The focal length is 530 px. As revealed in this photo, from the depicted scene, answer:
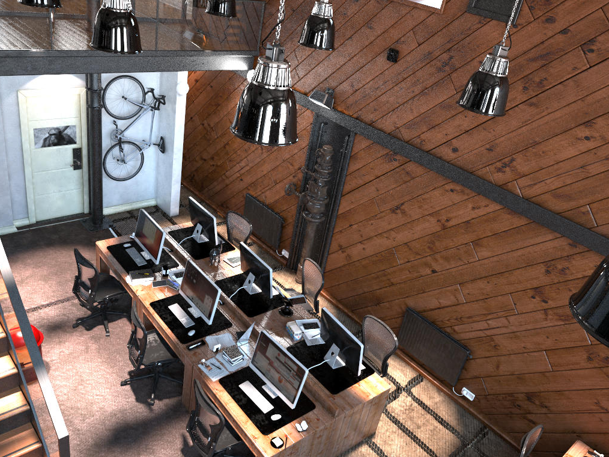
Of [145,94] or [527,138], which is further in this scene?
[145,94]

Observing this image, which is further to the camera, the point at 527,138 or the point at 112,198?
the point at 112,198

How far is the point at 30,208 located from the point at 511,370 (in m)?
7.63

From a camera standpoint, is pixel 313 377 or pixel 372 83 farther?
pixel 372 83

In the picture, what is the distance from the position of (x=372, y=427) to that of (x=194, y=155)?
6.52 meters

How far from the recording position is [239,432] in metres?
5.22

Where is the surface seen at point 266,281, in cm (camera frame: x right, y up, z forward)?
(-48, -67, 674)

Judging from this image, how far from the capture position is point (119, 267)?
703cm

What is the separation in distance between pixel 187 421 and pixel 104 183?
16.2 feet

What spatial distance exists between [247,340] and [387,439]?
79.1 inches

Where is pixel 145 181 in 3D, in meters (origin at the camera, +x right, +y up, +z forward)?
(-2.93, 0.86, 9.83)

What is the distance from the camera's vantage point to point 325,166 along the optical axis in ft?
25.4

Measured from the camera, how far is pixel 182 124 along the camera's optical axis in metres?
9.12

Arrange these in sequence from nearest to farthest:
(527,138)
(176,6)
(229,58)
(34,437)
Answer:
(34,437), (527,138), (176,6), (229,58)

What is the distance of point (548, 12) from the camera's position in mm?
5175

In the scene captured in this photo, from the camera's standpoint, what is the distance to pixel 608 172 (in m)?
5.08

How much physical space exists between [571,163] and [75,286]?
19.8 feet

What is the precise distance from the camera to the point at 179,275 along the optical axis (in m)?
7.06

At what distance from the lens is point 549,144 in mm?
5428

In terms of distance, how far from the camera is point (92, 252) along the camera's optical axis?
27.8 feet

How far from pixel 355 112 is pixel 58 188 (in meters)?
5.18

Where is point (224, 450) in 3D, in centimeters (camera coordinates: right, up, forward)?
(-78, -218, 524)

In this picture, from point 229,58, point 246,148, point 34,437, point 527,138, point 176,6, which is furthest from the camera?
point 246,148
